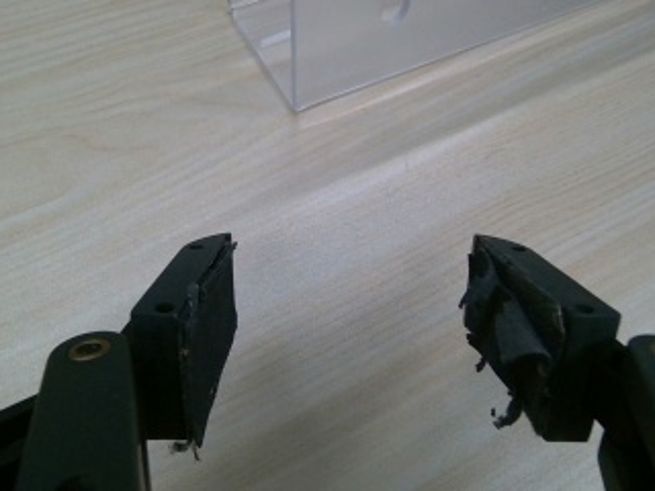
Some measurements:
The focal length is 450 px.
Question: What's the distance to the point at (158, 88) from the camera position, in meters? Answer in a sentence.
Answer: The range from the camera to the point at (158, 88) is 0.165 m.

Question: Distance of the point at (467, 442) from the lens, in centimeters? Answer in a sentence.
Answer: The point at (467, 442) appears at a camera distance of 11.5 cm.

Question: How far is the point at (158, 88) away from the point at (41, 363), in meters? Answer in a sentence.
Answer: As the crow flies, the point at (158, 88) to the point at (41, 363) is 0.103 m.

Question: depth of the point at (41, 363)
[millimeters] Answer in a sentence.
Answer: The estimated depth of the point at (41, 363) from the camera is 119 mm.

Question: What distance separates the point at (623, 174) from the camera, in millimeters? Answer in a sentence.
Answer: The camera sees the point at (623, 174) at a depth of 158 mm.

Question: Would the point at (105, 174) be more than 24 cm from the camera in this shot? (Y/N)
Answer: N

